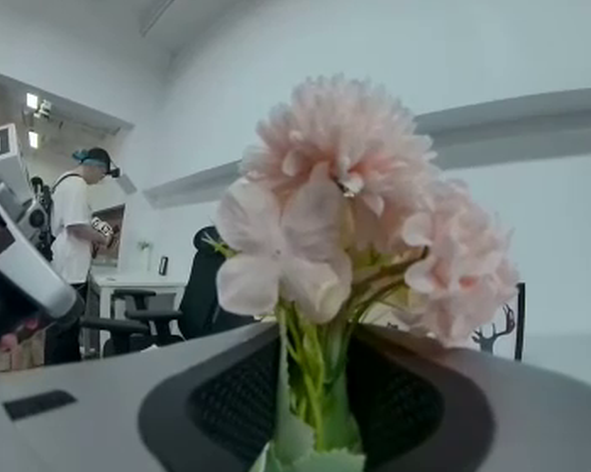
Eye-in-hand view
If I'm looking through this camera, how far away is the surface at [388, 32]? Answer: 81 centimeters or so.
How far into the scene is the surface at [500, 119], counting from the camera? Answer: Approximately 64 centimeters.
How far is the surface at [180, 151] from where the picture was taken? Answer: Estimated at 177 centimeters.
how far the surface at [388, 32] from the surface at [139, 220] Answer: Around 249 centimeters.
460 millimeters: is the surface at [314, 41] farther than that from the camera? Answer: Yes
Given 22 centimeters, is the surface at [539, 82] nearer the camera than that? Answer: No
